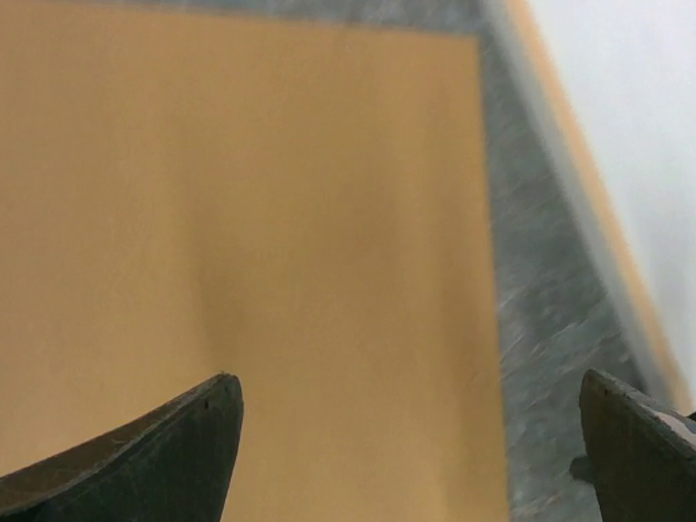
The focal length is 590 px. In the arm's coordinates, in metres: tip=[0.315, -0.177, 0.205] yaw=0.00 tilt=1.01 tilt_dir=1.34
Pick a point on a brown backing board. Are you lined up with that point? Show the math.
Brown backing board: at (160, 195)
Going straight down, the gripper lands at: (293, 377)
Gap right in the picture: about -0.071 m
Gap up in the picture: about 0.094 m
Picture right, in the arm's axes = (cos(yaw), sin(yaw)) = (cos(0.00), sin(0.00)) = (1.000, 0.000)
Picture up, in the arm's axes = (-sin(yaw), cos(yaw)) = (0.000, 1.000)
Move = gap right * picture right + gap up * picture up = -0.071 * (1.000, 0.000) + 0.094 * (0.000, 1.000) = (-0.071, 0.094) m
Goal = tip + move = (0.315, -0.177) + (-0.071, 0.094) = (0.244, -0.083) m
Length of the move = sqrt((-0.071)^2 + 0.094^2) = 0.118 m
Lined up (within 0.02 m)? 0.118 >= 0.02, so no
